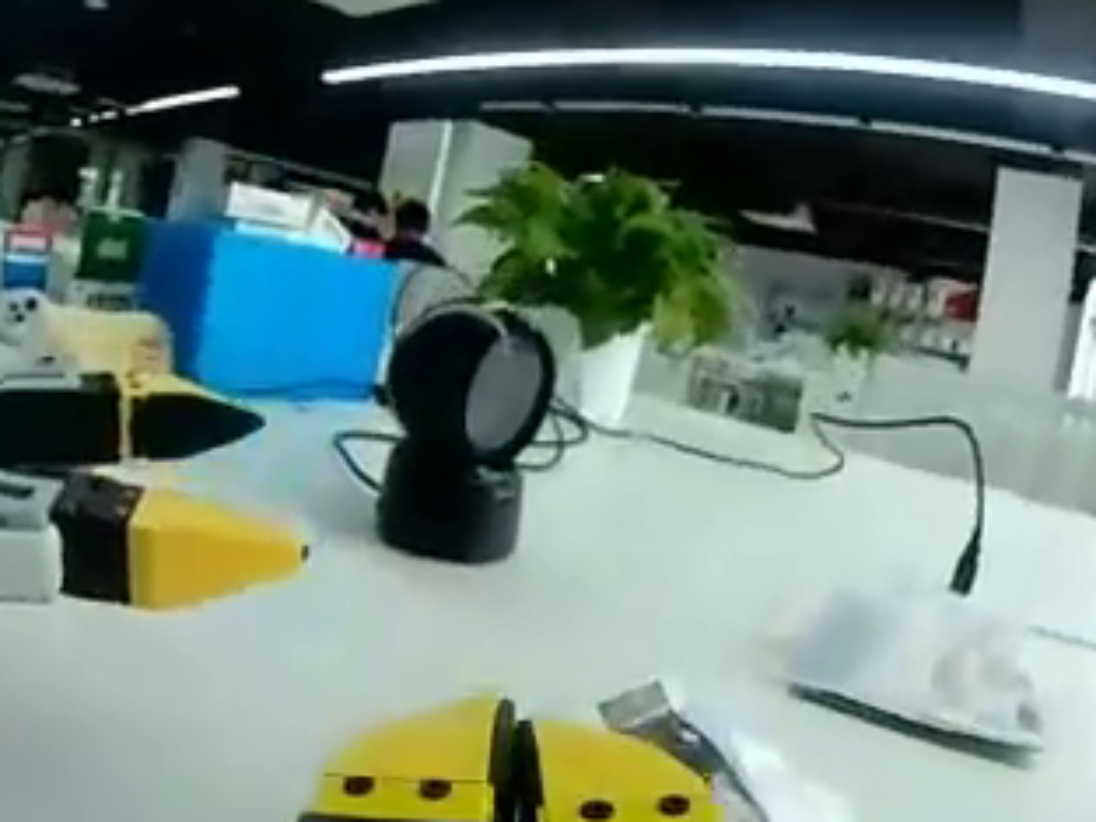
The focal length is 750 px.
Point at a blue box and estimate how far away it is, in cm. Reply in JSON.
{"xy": [271, 313], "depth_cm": 63.7}
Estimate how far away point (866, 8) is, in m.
3.270
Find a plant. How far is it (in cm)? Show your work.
Position in the image: (604, 250)
Endpoints: (589, 345), (605, 174)
Apparent span = √((605 - 589)² + (345 - 174)²) = 172 px
True span ≈ 20.7 cm
Depth = focal length · true span / apparent span = 750 · 20.7 / 172 = 90.3 cm
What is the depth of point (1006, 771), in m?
0.230
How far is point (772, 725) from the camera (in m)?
0.267
